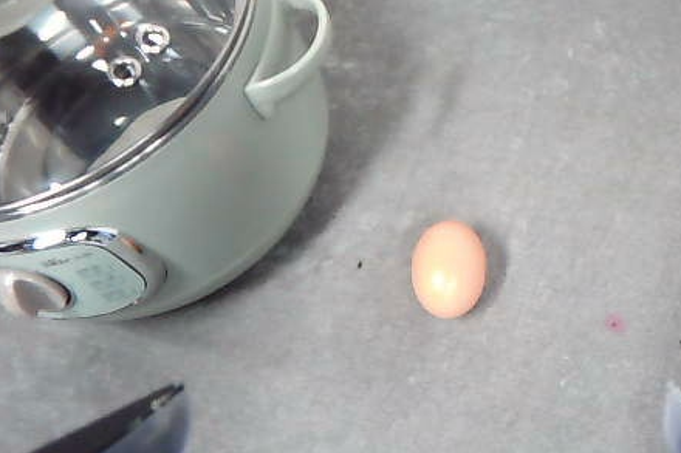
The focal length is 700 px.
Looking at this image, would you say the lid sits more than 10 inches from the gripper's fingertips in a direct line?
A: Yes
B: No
A: Yes
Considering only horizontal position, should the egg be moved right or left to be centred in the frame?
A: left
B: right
A: left
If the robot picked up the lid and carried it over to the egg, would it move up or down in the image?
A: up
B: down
B: down
